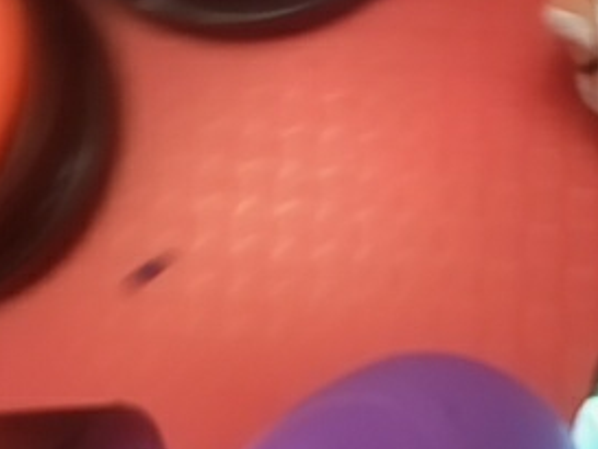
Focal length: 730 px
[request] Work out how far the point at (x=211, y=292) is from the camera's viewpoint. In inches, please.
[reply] 6.0in
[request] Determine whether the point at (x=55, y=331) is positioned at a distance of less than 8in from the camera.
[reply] yes
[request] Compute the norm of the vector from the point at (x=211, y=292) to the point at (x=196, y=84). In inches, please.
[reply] 1.8in
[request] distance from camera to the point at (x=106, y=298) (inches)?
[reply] 6.1in
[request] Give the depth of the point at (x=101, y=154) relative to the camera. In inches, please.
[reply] 6.1in
